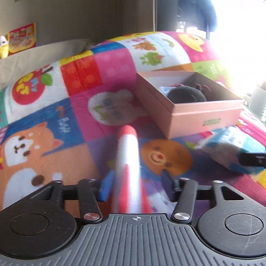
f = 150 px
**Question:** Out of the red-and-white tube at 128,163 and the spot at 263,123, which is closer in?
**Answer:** the red-and-white tube at 128,163

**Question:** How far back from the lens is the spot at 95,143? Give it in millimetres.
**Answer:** around 259 millimetres

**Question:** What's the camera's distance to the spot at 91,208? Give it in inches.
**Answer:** around 2.7 inches

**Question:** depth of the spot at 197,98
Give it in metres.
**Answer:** around 0.266 metres

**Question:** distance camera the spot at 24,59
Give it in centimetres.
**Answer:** around 73.3 centimetres

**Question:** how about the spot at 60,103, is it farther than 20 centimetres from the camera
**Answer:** yes

